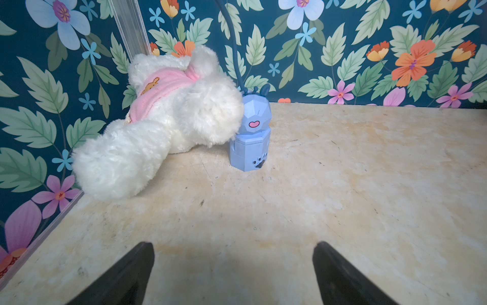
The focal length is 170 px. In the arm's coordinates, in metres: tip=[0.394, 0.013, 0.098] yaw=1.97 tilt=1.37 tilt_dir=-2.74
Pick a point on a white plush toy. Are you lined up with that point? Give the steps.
White plush toy: pixel (163, 124)
Going straight down, the gripper lands at: (238, 297)
Error right in the picture ~ -0.096 m
Error up in the picture ~ 0.155 m
Picture right, in the arm's axes = (cos(yaw), sin(yaw)) = (cos(1.97), sin(1.97)) = (-0.389, 0.921)
Picture up, in the arm's axes = (-sin(yaw), cos(yaw)) = (-0.921, -0.389)
Move = error right * picture right + error up * picture up = -0.096 * (-0.389, 0.921) + 0.155 * (-0.921, -0.389) = (-0.105, -0.149) m
Target = tip + move = (0.394, 0.013) + (-0.105, -0.149) = (0.289, -0.136) m
Distance to move = sqrt((-0.105)**2 + (-0.149)**2) = 0.182 m
Lined up (within 0.02 m)? 0.182 >= 0.02, so no
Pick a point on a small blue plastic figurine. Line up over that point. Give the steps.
Small blue plastic figurine: pixel (250, 134)
Going straight down, the gripper lands at: (238, 297)
Error right in the picture ~ 0.018 m
Error up in the picture ~ 0.142 m
Picture right, in the arm's axes = (cos(yaw), sin(yaw)) = (cos(1.97), sin(1.97)) = (-0.389, 0.921)
Picture up, in the arm's axes = (-sin(yaw), cos(yaw)) = (-0.921, -0.389)
Move = error right * picture right + error up * picture up = 0.018 * (-0.389, 0.921) + 0.142 * (-0.921, -0.389) = (-0.138, -0.039) m
Target = tip + move = (0.394, 0.013) + (-0.138, -0.039) = (0.256, -0.026) m
Distance to move = sqrt((-0.138)**2 + (-0.039)**2) = 0.143 m
Lined up to begin with (within 0.02 m)? 0.143 >= 0.02, so no
